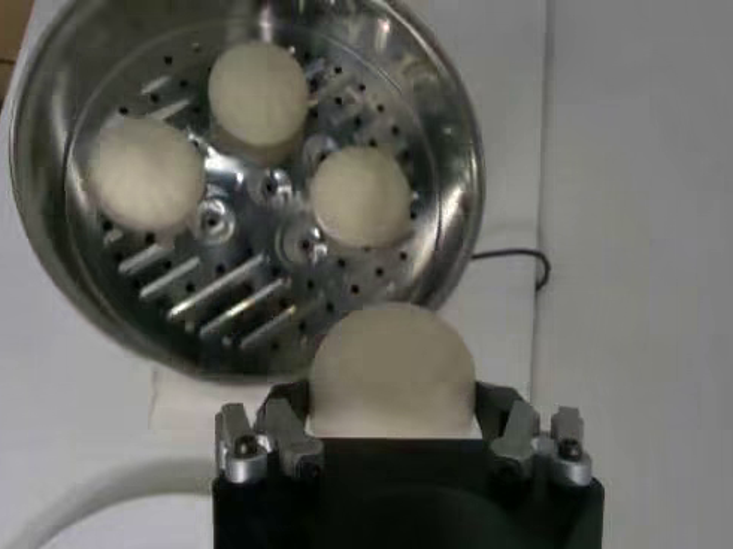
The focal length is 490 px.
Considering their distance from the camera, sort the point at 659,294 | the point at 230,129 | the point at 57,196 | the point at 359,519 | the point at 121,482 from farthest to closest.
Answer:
the point at 659,294, the point at 121,482, the point at 230,129, the point at 57,196, the point at 359,519

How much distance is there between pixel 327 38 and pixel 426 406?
12.80 inches

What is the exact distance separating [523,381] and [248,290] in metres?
0.346

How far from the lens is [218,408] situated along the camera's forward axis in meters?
0.293

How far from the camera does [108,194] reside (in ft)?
1.041

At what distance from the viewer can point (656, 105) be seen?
25.88 inches

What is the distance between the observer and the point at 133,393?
467mm

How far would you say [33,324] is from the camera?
18.08 inches

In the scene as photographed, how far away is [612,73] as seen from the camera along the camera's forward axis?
0.651 m

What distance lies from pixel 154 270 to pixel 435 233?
215 millimetres

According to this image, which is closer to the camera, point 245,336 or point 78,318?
point 245,336

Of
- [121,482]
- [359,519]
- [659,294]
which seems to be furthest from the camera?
[659,294]

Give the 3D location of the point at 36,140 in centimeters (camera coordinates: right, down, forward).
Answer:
(-20.3, -8.2, 29.9)

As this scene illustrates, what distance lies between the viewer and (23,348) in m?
0.453

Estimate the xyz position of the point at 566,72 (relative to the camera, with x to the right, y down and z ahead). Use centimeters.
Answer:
(26.1, -26.4, 63.5)

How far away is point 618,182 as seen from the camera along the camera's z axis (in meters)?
0.622

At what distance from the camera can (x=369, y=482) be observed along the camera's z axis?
143 millimetres

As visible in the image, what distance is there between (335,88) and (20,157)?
0.234m

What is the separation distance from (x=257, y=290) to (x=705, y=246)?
1.939 ft

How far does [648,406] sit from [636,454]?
0.190 feet

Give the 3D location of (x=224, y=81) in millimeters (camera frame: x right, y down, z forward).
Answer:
(-103, -140, 353)

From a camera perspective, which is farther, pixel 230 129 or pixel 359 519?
pixel 230 129

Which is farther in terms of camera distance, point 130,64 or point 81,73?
point 130,64
